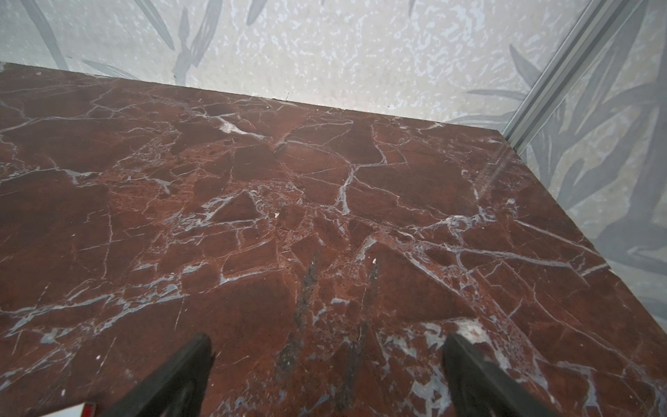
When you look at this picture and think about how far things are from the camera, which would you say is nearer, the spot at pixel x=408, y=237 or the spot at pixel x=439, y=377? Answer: The spot at pixel x=439, y=377
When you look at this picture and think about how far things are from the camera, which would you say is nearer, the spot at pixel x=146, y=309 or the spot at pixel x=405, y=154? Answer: The spot at pixel x=146, y=309
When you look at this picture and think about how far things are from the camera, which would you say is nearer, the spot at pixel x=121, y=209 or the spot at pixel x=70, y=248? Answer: The spot at pixel x=70, y=248
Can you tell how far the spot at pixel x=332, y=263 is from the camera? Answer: 206 mm
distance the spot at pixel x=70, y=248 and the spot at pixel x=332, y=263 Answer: 213 mm
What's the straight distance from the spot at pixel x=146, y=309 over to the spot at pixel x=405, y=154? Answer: 322 mm
